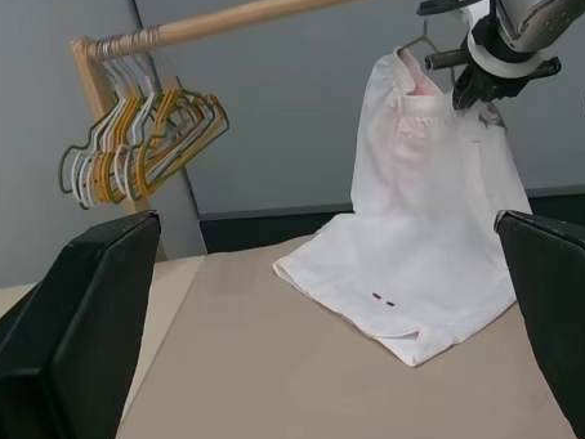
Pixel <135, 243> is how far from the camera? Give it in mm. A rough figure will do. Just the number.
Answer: 87
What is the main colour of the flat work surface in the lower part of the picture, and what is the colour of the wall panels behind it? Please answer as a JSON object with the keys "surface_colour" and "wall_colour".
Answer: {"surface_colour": "tan", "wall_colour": "grey"}
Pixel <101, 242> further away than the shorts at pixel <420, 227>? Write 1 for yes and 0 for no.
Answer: 0
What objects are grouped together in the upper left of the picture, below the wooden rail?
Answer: Clothes hangers
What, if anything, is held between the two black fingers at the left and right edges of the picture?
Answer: Nothing is held between those two fingers.
